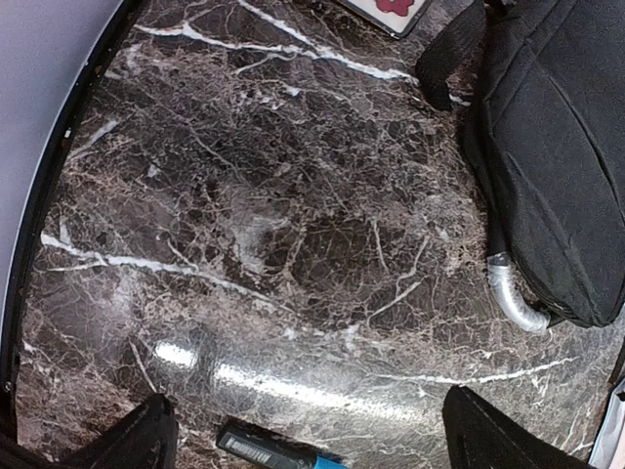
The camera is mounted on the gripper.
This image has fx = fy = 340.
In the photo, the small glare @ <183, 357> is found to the left of the gripper.
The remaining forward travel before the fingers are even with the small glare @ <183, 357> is 3.6 inches.
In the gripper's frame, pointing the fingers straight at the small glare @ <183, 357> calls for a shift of 3.3 inches left and 2.7 inches down.
